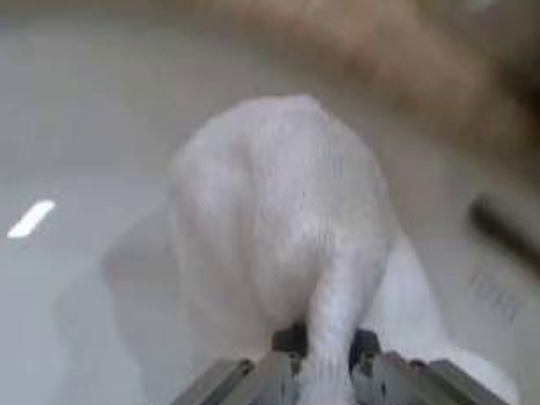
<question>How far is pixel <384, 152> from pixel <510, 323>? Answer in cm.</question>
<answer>8.3cm</answer>
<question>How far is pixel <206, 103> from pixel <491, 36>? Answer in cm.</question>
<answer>13.6cm</answer>
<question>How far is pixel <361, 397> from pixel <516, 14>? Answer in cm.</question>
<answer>14.9cm</answer>
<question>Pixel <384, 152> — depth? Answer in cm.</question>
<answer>27.0cm</answer>
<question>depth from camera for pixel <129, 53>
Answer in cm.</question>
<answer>27.2cm</answer>
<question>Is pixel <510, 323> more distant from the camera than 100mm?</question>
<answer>yes</answer>
